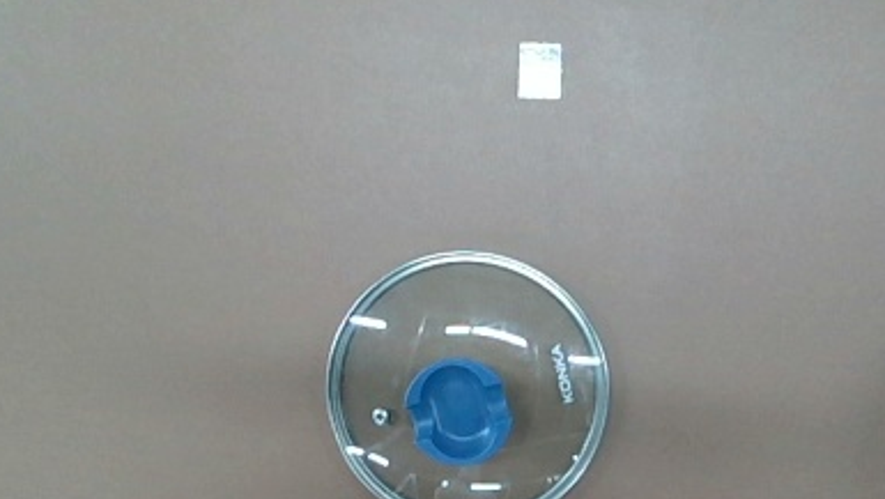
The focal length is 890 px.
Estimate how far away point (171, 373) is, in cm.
55.4
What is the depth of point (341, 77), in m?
0.521
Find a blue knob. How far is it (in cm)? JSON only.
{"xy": [453, 398], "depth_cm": 49.1}
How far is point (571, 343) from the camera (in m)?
0.536
